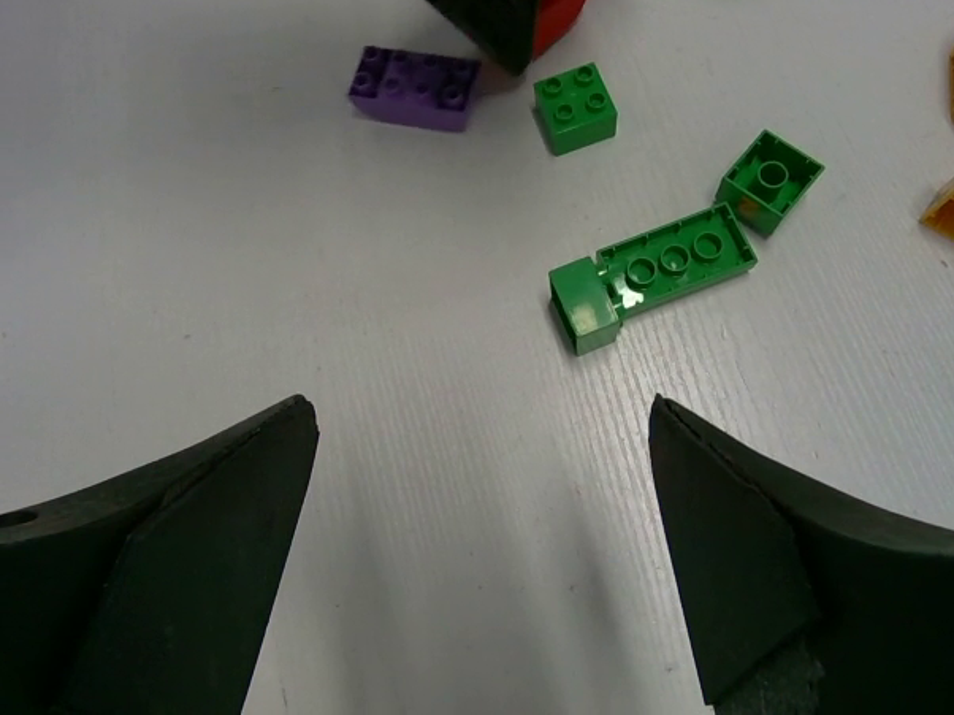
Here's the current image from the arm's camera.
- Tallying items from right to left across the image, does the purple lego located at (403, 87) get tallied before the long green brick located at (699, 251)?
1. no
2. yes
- 1. no
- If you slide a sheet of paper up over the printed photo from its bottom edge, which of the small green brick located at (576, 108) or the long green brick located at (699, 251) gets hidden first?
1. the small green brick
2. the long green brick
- 2. the long green brick
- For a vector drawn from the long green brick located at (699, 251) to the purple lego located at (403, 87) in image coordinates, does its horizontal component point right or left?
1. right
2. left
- 2. left
